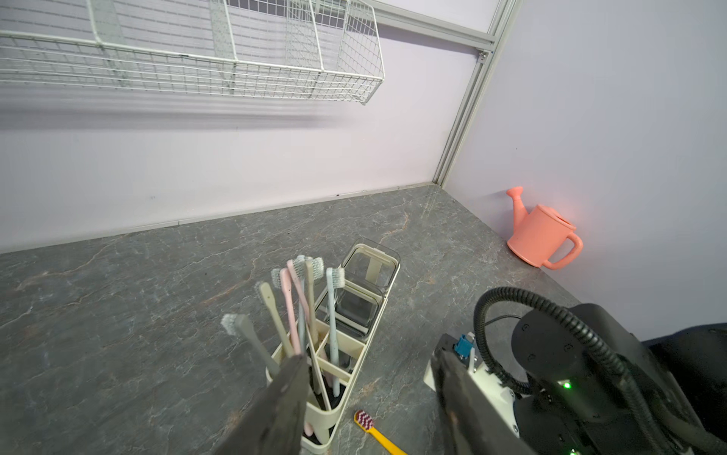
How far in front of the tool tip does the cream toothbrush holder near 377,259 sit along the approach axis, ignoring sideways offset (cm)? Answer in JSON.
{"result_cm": 28.7}

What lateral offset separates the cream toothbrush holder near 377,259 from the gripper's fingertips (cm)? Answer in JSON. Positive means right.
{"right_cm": 1.8}

